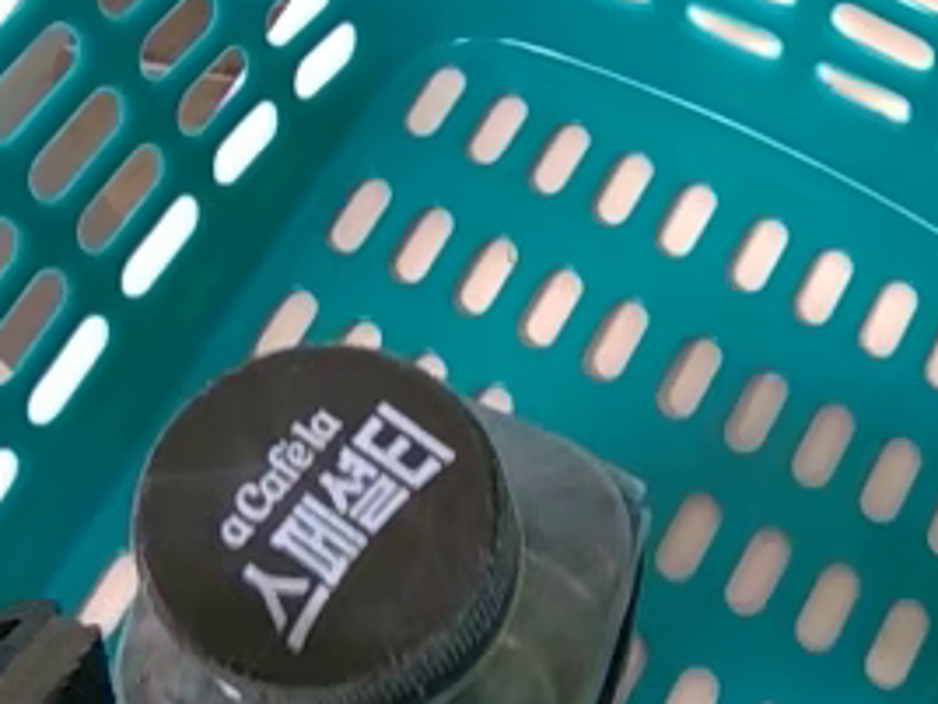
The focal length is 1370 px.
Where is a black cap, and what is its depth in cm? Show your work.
Location: (323, 516)
Opposite edges: (202, 660), (460, 402)
Size in the image = √((460 − 202)² + (660 − 402)²) = 365 px
Physical size ≈ 3.8 cm
Distance from the camera = focal length × physical size ÷ size in the image = 1370 × 3.8 ÷ 365 = 14.3 cm
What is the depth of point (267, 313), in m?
0.33
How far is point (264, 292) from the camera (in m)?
0.33
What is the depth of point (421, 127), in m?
0.35
